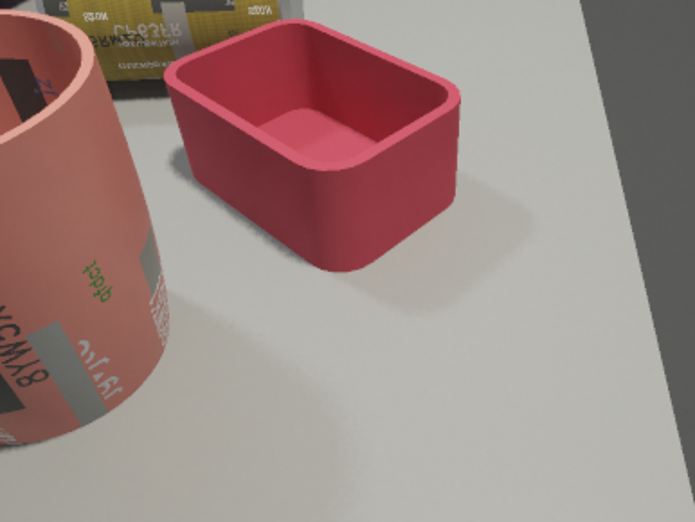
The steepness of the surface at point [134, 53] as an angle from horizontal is 74 deg.
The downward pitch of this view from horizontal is 44 deg.
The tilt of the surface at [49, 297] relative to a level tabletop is 88 deg.
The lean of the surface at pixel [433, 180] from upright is 0 deg.
